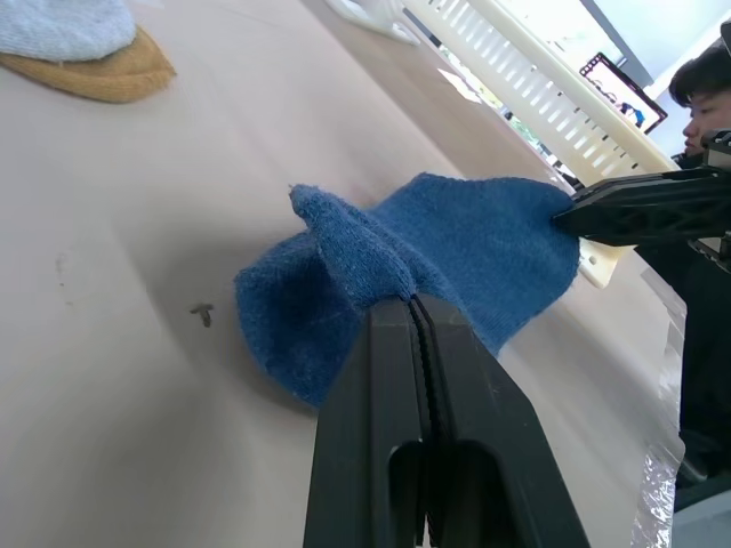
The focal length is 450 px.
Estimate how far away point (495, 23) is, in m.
0.330
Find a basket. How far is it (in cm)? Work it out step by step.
Position in the image: (538, 91)
Opposite edges: (513, 112), (561, 61)
Apparent size = √((561 - 513)² + (112 - 61)²) = 70 px
Real size ≈ 4.8 cm
Depth = focal length × real size / apparent size = 450 × 4.8 / 70 = 30.9 cm
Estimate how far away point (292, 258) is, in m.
0.142
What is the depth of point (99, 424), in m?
0.100
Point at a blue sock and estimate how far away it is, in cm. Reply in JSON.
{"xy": [457, 251], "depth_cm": 19.2}
